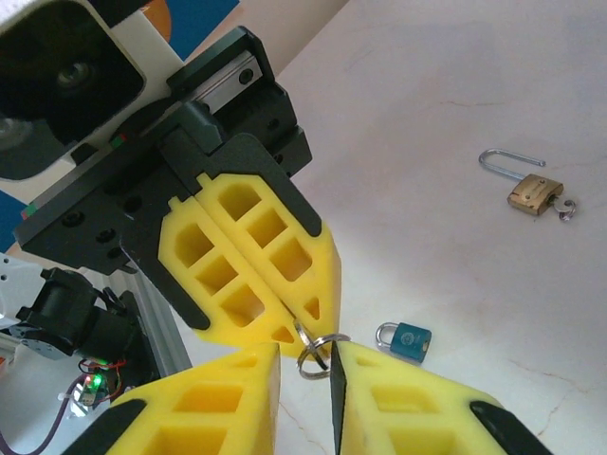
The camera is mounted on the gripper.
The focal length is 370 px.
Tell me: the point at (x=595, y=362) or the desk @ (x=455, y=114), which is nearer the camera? point at (x=595, y=362)
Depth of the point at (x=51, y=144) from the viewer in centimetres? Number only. 8.9
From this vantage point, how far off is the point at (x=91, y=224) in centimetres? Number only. 12.0
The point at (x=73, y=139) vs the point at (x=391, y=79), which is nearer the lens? point at (x=73, y=139)
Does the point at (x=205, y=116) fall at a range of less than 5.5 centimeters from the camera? no
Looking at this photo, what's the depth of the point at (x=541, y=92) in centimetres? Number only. 35.1
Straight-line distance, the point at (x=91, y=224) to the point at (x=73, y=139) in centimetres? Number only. 3.6
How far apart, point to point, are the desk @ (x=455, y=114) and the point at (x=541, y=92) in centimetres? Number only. 7.9
